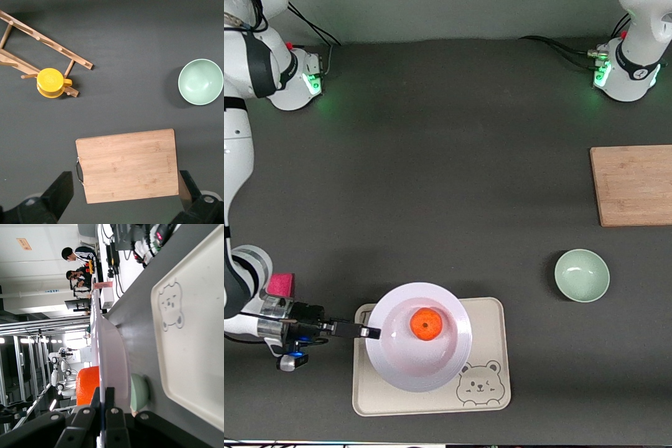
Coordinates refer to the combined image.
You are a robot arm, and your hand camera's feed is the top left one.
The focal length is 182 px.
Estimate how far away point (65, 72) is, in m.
0.582
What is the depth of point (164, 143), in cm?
60.5
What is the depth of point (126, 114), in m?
0.605
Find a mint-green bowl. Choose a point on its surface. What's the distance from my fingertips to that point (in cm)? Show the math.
Where the fingertips would meet: at (126, 182), depth ≈ 16.4 cm
Mint-green bowl: at (201, 81), depth ≈ 57.5 cm
Ahead = object depth - fingertip depth = 57.5 - 16.4 = 41.1 cm
Right of the fingertips ≈ 21.2 cm
Down from the fingertips ≈ -16.4 cm
Straight-line distance = √(ahead² + right² + down²) = √(41.1² + 21.2² + (-16.4)²) = 49.1 cm
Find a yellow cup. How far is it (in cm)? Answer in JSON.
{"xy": [52, 82], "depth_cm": 48.6}
